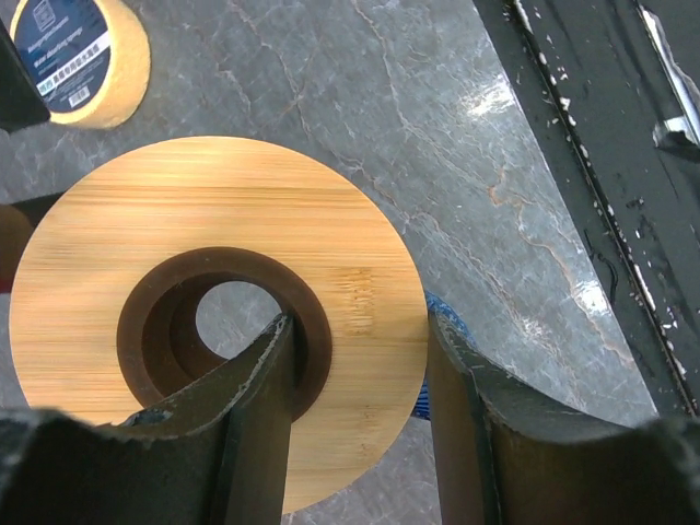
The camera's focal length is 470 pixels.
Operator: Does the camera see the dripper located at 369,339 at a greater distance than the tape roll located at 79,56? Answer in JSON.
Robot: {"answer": false}
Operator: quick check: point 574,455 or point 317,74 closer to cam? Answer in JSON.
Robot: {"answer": "point 574,455"}
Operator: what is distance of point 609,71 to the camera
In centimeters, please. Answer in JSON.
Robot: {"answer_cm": 28.4}
